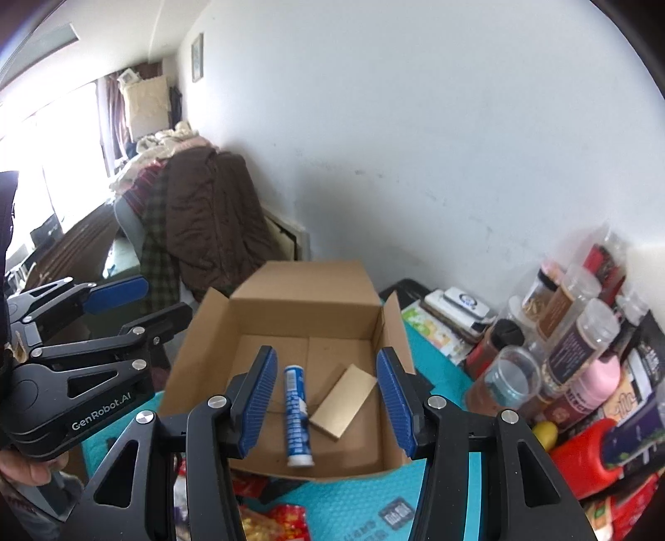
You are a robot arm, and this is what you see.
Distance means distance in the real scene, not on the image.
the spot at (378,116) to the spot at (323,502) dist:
685 mm
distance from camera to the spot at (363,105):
479 mm
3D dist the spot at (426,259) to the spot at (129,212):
803 mm
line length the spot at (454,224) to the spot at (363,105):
337 mm
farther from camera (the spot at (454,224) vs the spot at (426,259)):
The spot at (426,259)
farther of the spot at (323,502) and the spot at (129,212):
The spot at (129,212)
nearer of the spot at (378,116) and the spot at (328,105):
The spot at (378,116)
